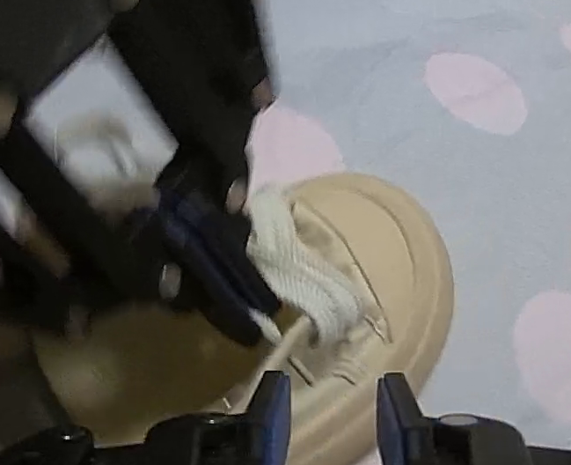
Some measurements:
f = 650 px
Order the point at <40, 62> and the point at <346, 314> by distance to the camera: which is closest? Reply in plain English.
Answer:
Of the point at <346, 314> and the point at <40, 62>, the one nearer the lens is the point at <40, 62>.
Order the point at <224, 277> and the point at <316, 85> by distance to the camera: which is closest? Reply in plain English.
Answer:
Of the point at <316, 85> and the point at <224, 277>, the one nearer the lens is the point at <224, 277>.
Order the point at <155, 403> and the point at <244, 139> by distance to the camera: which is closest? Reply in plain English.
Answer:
Of the point at <244, 139> and the point at <155, 403>, the one nearer the lens is the point at <244, 139>.
